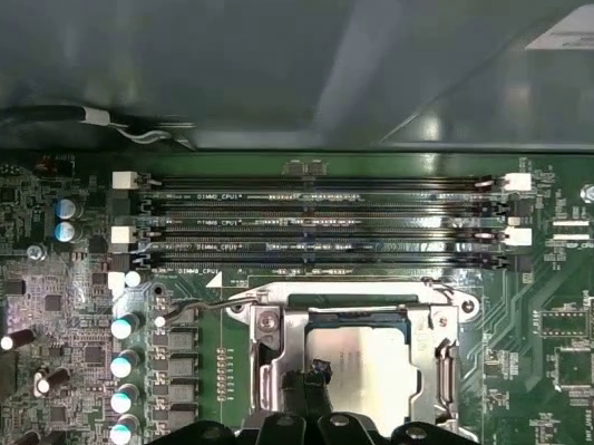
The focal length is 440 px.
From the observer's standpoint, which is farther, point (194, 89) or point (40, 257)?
point (40, 257)

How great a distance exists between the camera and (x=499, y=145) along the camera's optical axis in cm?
18.0

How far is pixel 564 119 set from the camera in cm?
13.9

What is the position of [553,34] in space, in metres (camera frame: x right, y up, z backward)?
(0.044, 0.033, -0.077)

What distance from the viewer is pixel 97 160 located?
7.01 inches

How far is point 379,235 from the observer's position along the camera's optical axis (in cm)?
18.2

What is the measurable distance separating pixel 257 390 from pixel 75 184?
0.369 ft

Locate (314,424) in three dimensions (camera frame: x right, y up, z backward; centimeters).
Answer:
(0.5, -5.3, -11.7)

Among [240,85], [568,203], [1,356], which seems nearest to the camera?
[240,85]

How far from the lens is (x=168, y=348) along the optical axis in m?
0.176

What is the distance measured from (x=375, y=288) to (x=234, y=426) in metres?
0.081

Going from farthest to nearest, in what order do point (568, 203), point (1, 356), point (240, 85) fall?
1. point (568, 203)
2. point (1, 356)
3. point (240, 85)

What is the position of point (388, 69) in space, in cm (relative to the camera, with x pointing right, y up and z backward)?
(2.0, 3.3, -9.6)

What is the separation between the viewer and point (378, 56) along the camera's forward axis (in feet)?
0.292

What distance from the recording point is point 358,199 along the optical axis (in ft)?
0.597

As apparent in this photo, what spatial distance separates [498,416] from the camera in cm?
18.6

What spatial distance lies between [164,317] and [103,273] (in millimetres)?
31

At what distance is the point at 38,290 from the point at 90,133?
0.073 meters

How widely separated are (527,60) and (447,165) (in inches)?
3.76

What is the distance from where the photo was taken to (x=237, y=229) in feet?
0.590

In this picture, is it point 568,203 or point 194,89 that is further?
point 568,203

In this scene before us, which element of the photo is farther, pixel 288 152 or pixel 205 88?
pixel 288 152

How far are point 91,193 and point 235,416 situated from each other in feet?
0.357
